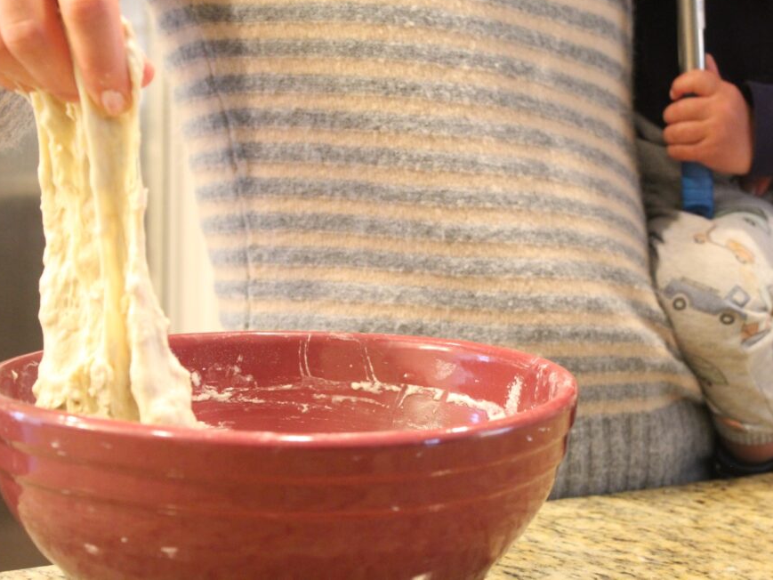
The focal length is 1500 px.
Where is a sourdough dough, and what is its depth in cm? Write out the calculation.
Position in the image: (101, 270)
Endpoints: (79, 82), (118, 418)
Size in the image = sqrt((118 - 79)^2 + (418 - 82)^2) = 338 px
Real size ≈ 17.0 cm
Distance = focal length * real size / size in the image = 1500 * 17.0 / 338 = 75.4 cm
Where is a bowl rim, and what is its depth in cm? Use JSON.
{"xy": [285, 439], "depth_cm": 64.1}
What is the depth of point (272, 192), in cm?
106.7
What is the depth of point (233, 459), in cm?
63.9
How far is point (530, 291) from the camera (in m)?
1.070
